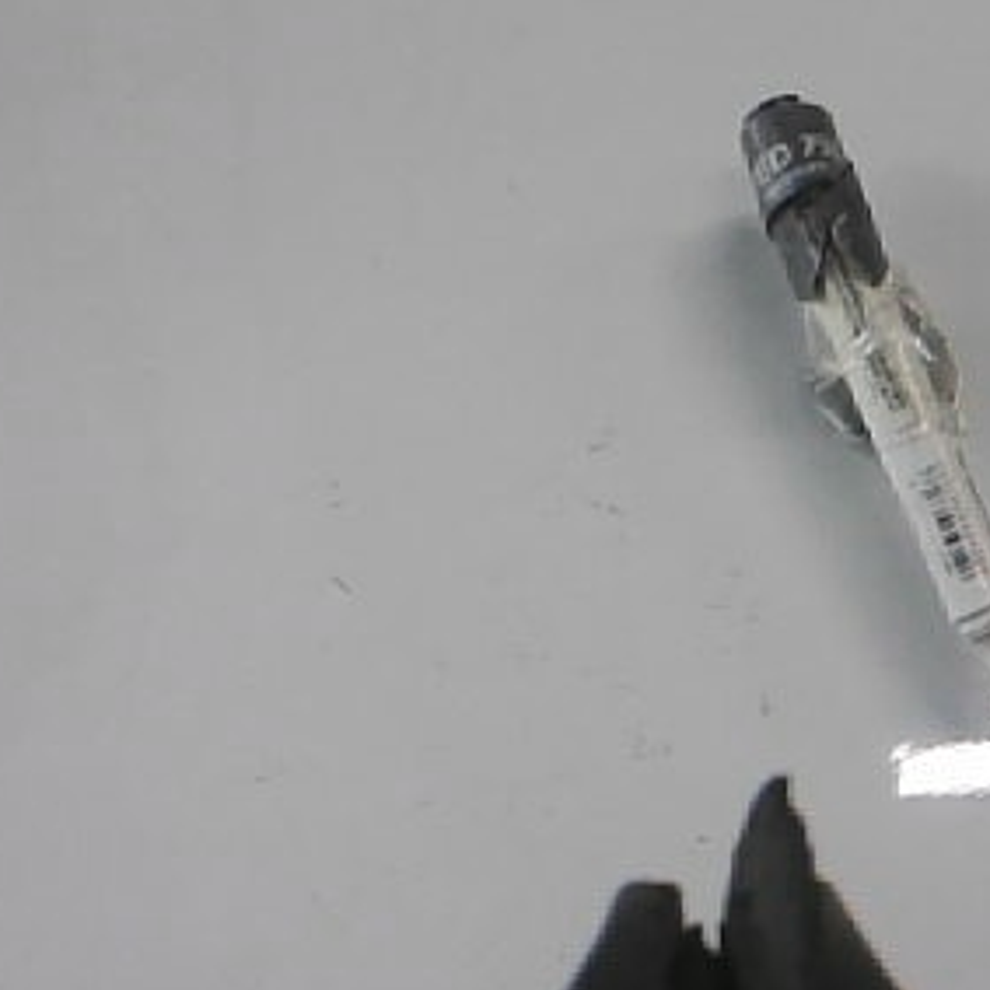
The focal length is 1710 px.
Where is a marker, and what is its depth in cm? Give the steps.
Pixel: (883, 358)
Opposite edges: (793, 94), (976, 653)
Apparent size = sqrt((976 - 793)**2 + (653 - 94)**2) = 588 px
True size ~ 11.7 cm
Distance = focal length * true size / apparent size = 1710 * 11.7 / 588 = 34.0 cm
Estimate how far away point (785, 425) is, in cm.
36.3
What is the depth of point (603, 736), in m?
0.353
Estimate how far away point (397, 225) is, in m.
0.371
